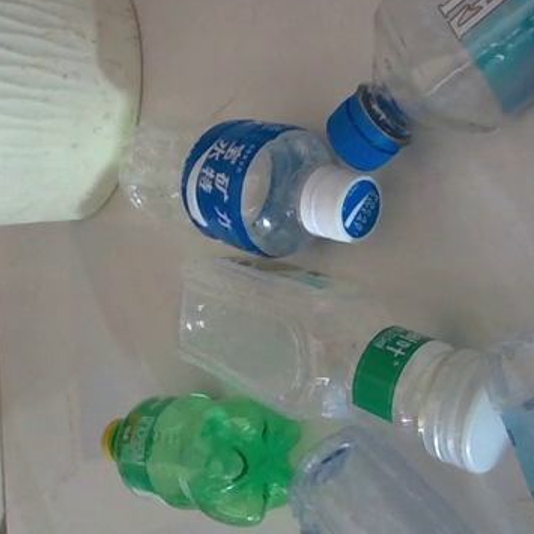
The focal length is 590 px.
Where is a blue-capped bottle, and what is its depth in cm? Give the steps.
Pixel: (256, 184)
Edges: (232, 246), (273, 123)
Span in the image = √((273 - 232)² + (246 - 123)²) = 130 px
Actual span ≈ 5.9 cm
Depth = focal length · actual span / span in the image = 590 · 5.9 / 130 = 26.8 cm
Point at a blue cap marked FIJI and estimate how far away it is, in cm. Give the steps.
Pixel: (367, 127)
Edges: (343, 104), (392, 157)
Span in the image = √((392 - 343)² + (157 - 104)²) = 72 px
Actual span ≈ 2.9 cm
Depth = focal length · actual span / span in the image = 590 · 2.9 / 72 = 23.8 cm
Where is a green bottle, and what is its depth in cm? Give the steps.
Pixel: (193, 453)
Edges: (182, 507), (217, 400)
Span in the image = √((217 - 182)² + (507 - 400)²) = 113 px
Actual span ≈ 5.7 cm
Depth = focal length · actual span / span in the image = 590 · 5.7 / 113 = 29.8 cm
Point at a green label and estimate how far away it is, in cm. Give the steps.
Pixel: (387, 355)
Edges: (364, 410), (405, 329)
Span in the image = √((405 - 364)² + (410 - 329)²) = 91 px
Actual span ≈ 3.4 cm
Depth = focal length · actual span / span in the image = 590 · 3.4 / 91 = 22.0 cm
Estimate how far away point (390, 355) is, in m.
0.221
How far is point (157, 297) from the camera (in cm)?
42.6
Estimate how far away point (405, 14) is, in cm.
20.1
